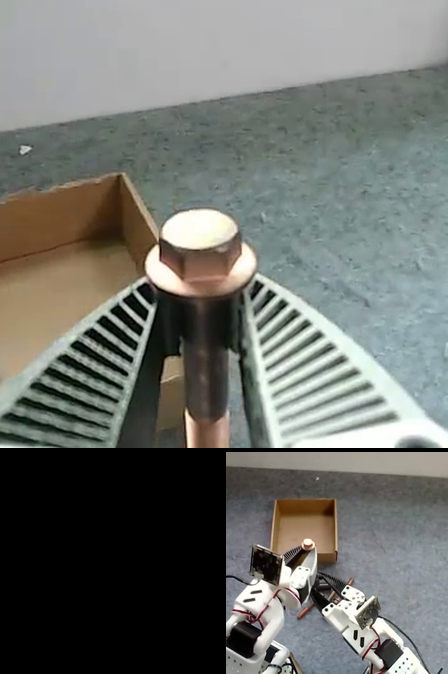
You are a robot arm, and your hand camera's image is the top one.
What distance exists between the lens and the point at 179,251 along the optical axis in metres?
0.103

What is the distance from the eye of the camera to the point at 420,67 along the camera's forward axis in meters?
0.622

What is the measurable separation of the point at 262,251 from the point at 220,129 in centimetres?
14.7

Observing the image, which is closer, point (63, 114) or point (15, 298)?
point (15, 298)

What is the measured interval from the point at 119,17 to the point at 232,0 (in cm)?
9.8

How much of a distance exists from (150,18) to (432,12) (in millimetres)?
298

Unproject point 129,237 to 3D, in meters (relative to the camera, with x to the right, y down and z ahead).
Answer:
(-0.063, 0.009, 0.386)

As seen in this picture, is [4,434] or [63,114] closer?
[4,434]

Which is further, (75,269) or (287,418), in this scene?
(75,269)

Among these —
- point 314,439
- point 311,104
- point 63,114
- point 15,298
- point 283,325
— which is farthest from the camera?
point 311,104

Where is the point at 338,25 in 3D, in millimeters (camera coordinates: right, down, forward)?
(109, -189, 541)

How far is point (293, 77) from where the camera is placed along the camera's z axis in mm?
562

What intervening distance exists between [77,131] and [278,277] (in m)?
0.221

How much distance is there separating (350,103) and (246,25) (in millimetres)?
130

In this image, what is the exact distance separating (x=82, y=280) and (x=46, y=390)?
11.45 inches

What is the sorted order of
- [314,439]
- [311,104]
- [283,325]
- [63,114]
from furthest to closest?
1. [311,104]
2. [63,114]
3. [283,325]
4. [314,439]

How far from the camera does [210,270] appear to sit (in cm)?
10.6

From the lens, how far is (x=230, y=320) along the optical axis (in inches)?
4.39

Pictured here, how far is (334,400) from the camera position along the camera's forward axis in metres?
0.085

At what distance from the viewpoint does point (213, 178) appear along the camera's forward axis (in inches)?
18.05

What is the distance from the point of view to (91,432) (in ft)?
0.268

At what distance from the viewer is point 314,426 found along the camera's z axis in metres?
0.080

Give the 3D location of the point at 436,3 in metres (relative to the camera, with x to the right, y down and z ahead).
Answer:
(0.213, -0.221, 0.570)
